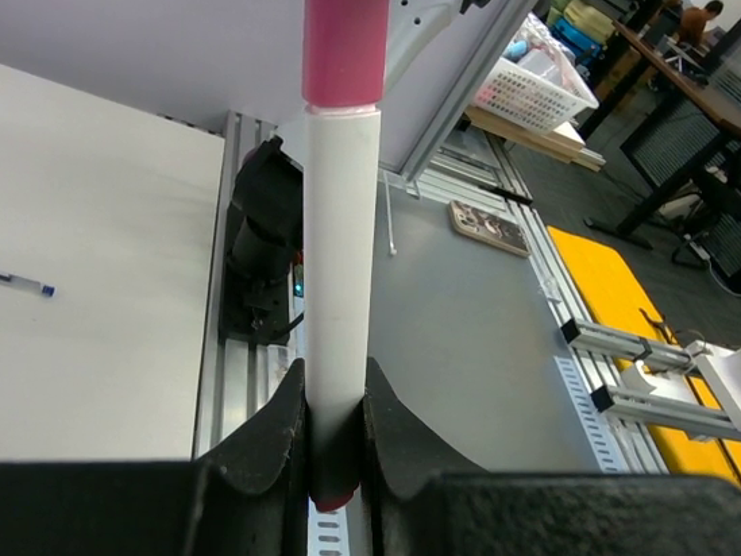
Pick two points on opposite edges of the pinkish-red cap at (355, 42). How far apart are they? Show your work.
Real size ≈ 1.2 cm
Edge pixels: (302, 41), (386, 44)
Apparent size = √((386 - 302)² + (44 - 41)²) = 84 px
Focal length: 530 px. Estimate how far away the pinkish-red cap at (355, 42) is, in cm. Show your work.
Distance from the camera = focal length × real size / apparent size = 530 × 1.2 / 84 = 7.6 cm
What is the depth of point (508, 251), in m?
0.85
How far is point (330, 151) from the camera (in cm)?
7.9
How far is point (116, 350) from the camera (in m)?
0.45
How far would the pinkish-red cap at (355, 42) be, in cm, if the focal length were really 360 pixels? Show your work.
Distance from the camera = focal length × real size / apparent size = 360 × 1.2 / 84 = 5.1 cm
